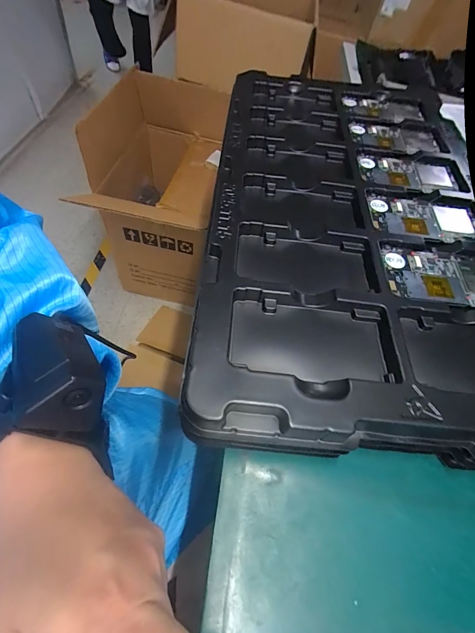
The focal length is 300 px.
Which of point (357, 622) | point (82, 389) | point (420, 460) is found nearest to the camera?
point (82, 389)

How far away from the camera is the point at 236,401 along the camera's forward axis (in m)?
0.20

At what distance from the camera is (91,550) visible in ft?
0.38

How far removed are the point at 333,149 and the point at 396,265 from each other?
0.21m

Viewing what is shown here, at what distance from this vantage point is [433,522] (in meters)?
0.22

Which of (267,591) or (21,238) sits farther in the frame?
(21,238)

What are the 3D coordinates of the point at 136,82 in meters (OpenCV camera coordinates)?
(-0.305, -0.708, 0.905)

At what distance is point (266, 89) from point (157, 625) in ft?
2.06

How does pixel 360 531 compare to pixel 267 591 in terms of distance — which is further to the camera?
pixel 360 531

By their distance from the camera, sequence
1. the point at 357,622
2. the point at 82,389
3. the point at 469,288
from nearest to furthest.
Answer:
the point at 82,389
the point at 357,622
the point at 469,288

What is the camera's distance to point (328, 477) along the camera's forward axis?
0.750 feet

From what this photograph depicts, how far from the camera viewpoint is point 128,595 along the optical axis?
0.366ft

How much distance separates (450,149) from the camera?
1.380ft

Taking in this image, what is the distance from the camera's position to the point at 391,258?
0.999 ft

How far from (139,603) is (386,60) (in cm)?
82.0

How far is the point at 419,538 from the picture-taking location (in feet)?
0.70

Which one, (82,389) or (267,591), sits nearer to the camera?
(82,389)

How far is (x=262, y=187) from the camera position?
14.28 inches

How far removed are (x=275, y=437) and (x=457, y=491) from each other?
15.5 cm

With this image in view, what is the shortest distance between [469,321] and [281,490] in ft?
0.74

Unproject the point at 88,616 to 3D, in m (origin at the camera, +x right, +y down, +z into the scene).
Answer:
(-0.051, 0.104, 0.103)

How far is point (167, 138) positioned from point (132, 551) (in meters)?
1.23

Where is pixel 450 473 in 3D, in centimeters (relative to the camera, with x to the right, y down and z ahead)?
(17.0, 12.6, 23.9)
